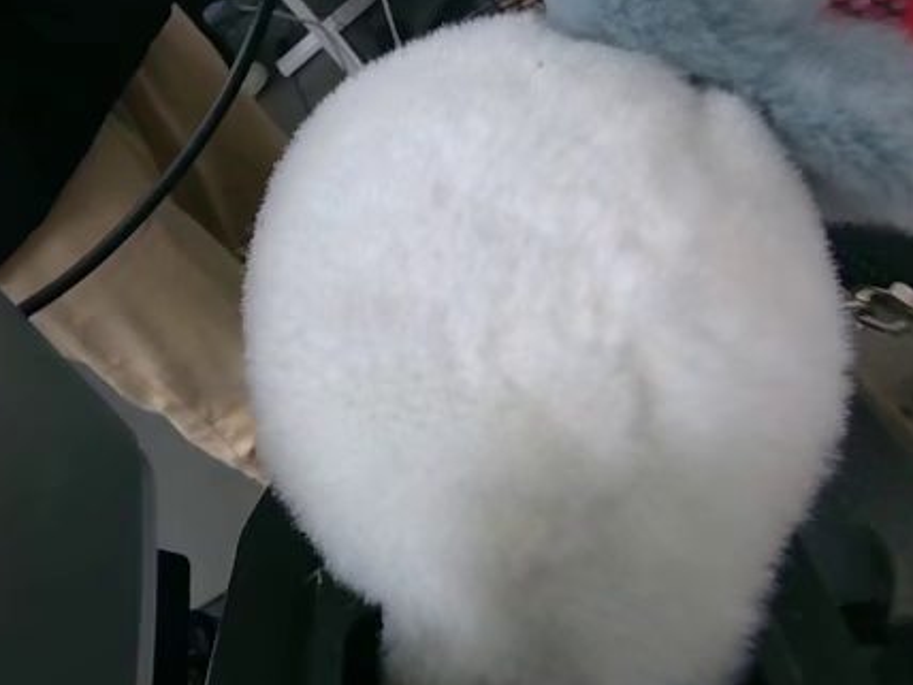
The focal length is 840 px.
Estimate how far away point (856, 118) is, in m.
0.062
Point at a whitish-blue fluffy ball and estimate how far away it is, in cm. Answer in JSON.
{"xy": [545, 368], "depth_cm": 5.6}
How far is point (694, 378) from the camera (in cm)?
5.5
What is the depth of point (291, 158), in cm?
7.2
